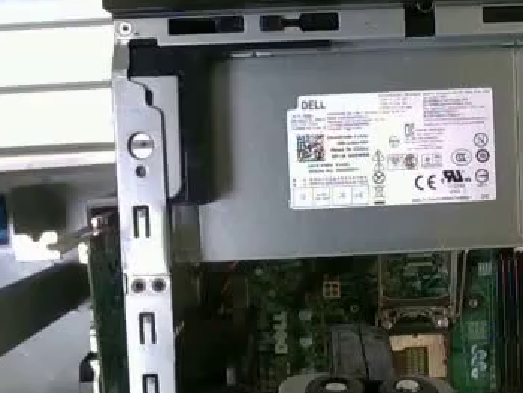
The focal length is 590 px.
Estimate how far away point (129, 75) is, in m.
0.21
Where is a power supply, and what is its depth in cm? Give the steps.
Pixel: (362, 154)
Edge pixels: (361, 48), (370, 252)
Size in pixels = sqrt((370 - 361)**2 + (252 - 48)**2) = 204 px
Physical size ~ 7.7 cm
Distance = focal length * physical size / size in pixels = 590 * 7.7 / 204 = 22.3 cm
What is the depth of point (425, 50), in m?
0.22
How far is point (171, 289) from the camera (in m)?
0.21
